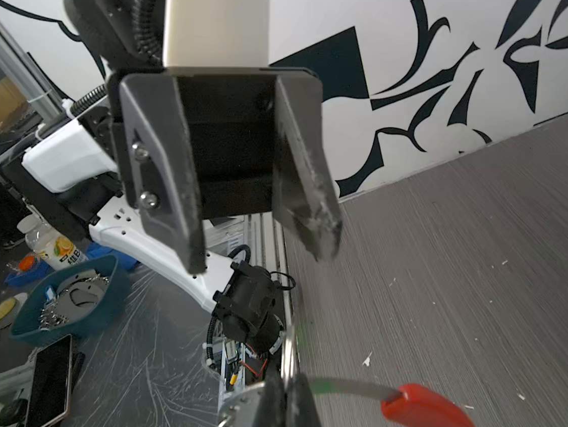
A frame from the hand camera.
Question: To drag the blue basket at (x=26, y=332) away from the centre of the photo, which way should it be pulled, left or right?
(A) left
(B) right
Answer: A

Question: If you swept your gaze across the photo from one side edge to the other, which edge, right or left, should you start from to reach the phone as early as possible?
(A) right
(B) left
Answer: B

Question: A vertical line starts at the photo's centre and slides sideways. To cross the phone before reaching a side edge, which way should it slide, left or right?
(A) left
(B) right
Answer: A

